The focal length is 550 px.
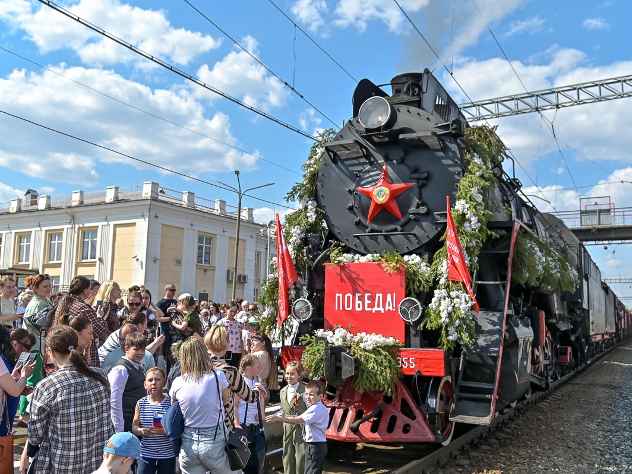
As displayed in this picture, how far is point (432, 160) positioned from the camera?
20.8 ft

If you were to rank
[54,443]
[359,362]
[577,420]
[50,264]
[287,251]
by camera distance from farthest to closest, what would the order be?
[50,264] > [577,420] > [287,251] > [359,362] > [54,443]

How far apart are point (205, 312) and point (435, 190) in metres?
6.65

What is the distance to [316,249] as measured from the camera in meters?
7.03

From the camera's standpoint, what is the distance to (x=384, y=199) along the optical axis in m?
6.31

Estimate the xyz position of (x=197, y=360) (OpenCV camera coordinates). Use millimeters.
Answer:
(-787, 819, 3676)

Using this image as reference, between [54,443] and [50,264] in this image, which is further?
[50,264]

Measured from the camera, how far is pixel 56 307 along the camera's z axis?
496 cm

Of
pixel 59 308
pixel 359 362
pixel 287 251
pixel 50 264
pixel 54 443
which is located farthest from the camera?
pixel 50 264

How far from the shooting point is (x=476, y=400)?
5.64 m

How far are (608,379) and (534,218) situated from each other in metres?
7.65

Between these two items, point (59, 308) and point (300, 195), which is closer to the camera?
point (59, 308)

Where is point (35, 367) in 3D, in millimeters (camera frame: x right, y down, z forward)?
(-2267, 1059, 4506)

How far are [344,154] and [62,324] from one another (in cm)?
383

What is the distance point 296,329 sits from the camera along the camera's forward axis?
6.48 meters

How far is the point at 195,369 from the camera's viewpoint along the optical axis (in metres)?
3.66

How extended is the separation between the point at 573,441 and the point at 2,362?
657cm

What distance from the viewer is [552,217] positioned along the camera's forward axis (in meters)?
12.1

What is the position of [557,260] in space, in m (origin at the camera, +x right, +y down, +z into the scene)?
(3.63, 0.35, 8.17)

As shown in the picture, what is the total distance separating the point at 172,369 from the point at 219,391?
0.82 meters

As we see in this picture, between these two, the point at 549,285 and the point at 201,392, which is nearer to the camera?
the point at 201,392

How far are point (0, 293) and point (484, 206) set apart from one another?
5872mm

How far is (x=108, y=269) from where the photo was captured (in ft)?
91.5
